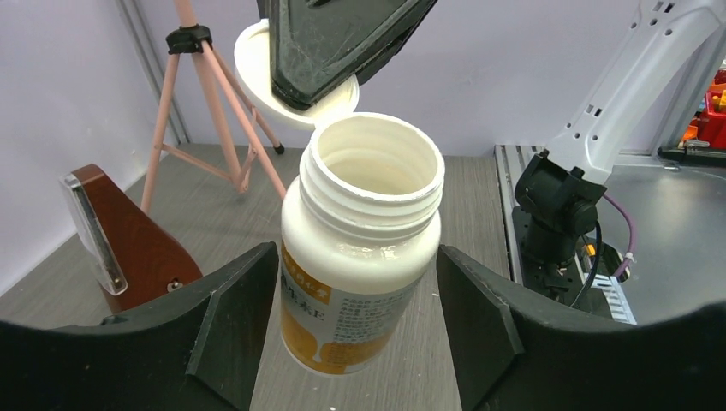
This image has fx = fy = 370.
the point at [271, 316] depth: 468mm
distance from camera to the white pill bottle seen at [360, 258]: 96mm
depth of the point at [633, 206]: 584mm
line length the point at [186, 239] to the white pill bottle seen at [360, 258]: 577mm
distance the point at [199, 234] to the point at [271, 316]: 224mm
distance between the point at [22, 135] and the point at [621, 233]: 923mm
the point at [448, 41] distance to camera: 646mm
